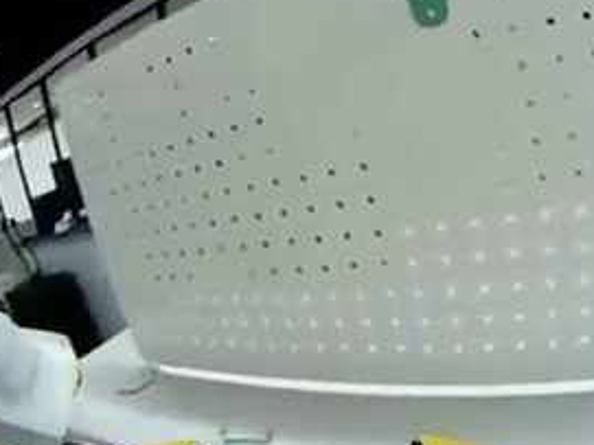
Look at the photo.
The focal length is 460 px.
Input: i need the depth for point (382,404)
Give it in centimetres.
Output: 38.1 cm
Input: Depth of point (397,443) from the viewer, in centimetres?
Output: 32.6 cm
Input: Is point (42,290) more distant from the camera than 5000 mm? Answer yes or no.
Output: No
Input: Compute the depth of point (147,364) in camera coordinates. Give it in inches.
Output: 21.9 in
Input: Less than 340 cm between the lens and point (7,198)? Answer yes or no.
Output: No
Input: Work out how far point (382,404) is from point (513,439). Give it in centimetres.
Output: 12.7 cm
